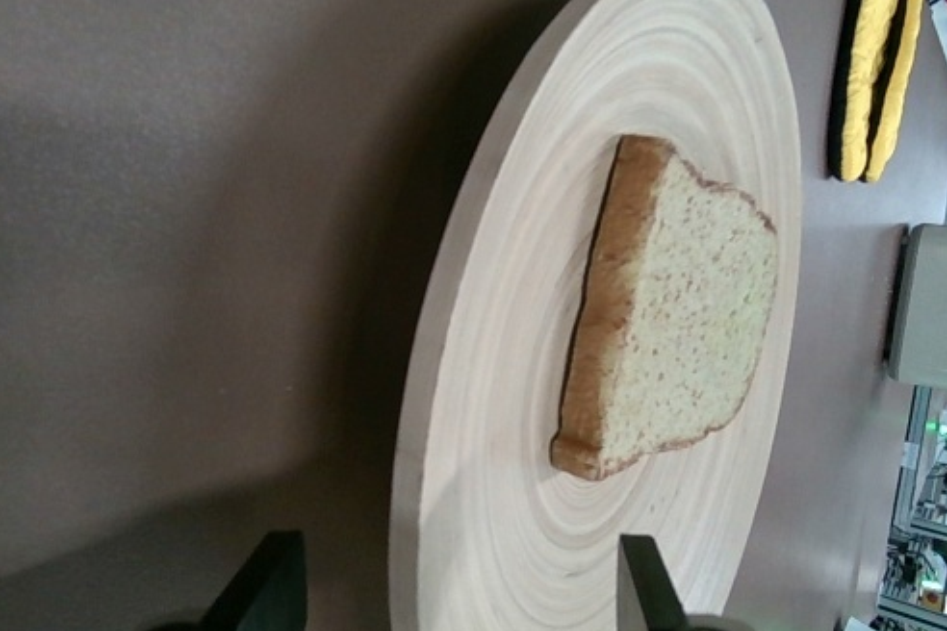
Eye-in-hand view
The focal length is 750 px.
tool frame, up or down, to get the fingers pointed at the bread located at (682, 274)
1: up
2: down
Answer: 1: up
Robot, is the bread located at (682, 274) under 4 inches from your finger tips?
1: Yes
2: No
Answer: 2: No
